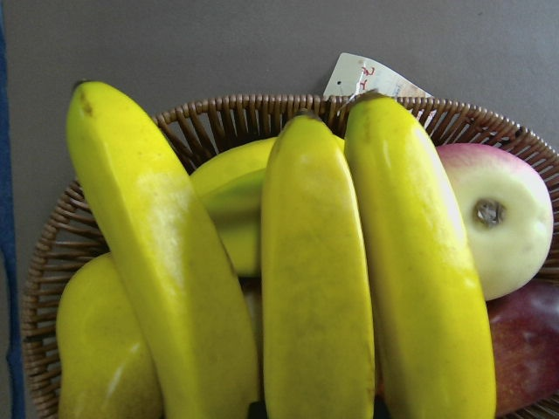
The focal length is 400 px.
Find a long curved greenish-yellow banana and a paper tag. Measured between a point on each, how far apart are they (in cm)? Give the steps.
Long curved greenish-yellow banana: pixel (319, 353), depth: about 13.2 cm
Paper tag: pixel (358, 74), depth: about 24.5 cm
Difference in the image plane: about 13.4 cm
Depth difference = 24.5 - 13.2 = 11.3 cm
Total distance = sqrt(difference in the image plane^2 + depth difference^2) = sqrt(13.4^2 + 11.3^2) = 17.5 cm
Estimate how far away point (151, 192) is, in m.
0.15
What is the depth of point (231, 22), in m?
0.24
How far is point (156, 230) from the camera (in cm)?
14.5
